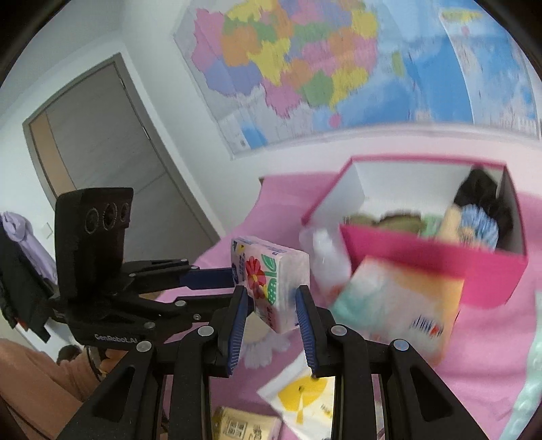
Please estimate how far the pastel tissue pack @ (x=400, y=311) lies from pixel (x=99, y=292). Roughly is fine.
25 cm
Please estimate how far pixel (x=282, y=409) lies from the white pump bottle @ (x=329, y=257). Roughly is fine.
17 cm
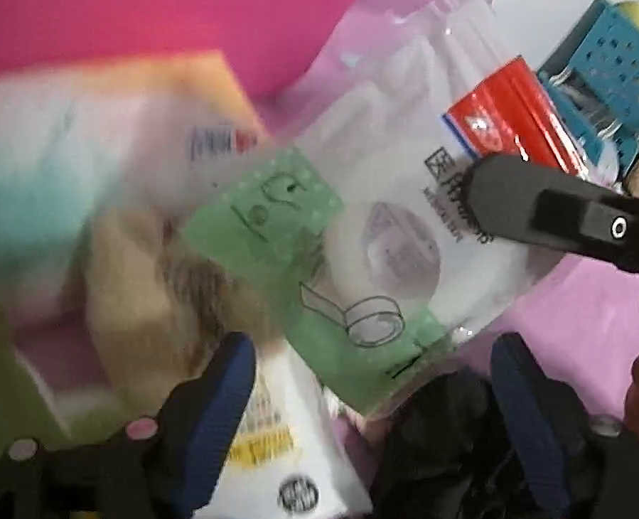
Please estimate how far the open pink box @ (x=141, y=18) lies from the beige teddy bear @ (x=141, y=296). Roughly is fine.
11 cm
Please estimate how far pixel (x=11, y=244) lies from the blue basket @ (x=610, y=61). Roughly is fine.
91 cm
